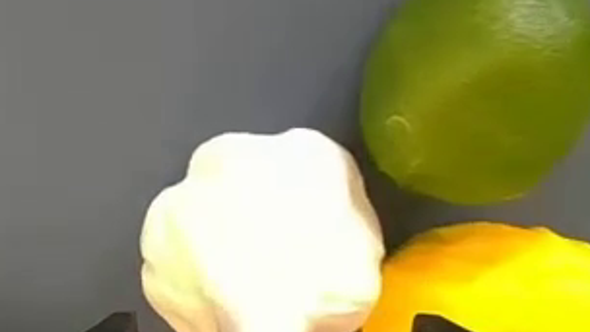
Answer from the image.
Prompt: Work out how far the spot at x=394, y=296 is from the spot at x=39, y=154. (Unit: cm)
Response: 10.0 centimetres

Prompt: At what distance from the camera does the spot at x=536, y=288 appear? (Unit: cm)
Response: 14.7 centimetres from the camera.

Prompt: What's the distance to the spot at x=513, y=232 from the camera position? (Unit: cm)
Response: It's about 16.1 centimetres away.

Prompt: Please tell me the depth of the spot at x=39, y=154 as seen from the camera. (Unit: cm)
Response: About 16.4 centimetres from the camera.

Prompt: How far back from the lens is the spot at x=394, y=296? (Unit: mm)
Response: 156 millimetres, roughly.

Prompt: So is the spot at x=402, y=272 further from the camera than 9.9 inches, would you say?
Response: No

